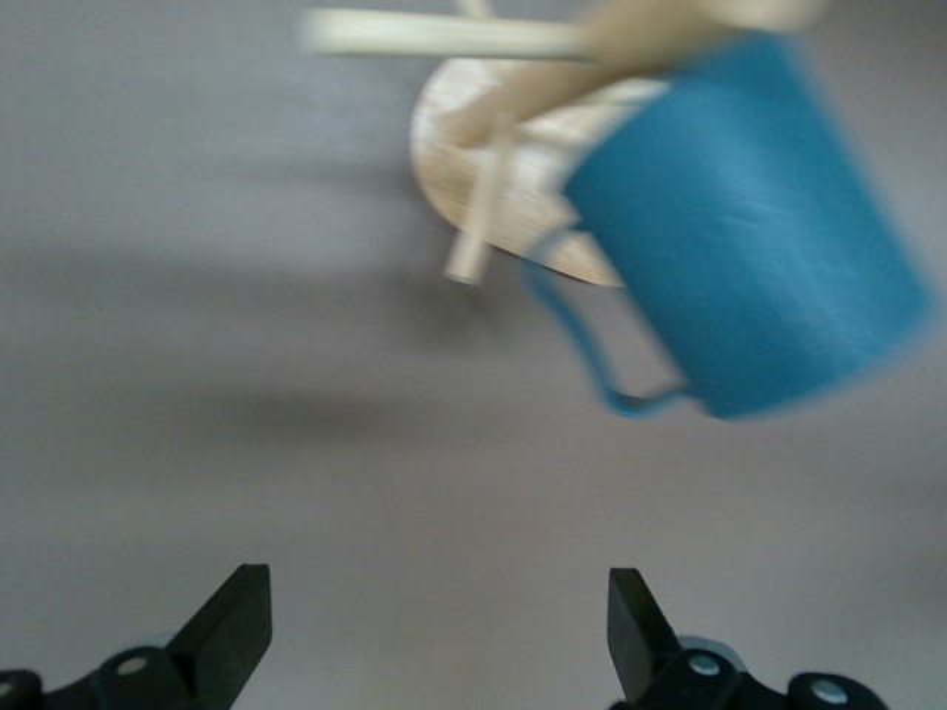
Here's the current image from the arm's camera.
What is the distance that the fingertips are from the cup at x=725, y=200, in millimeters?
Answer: About 131 millimeters.
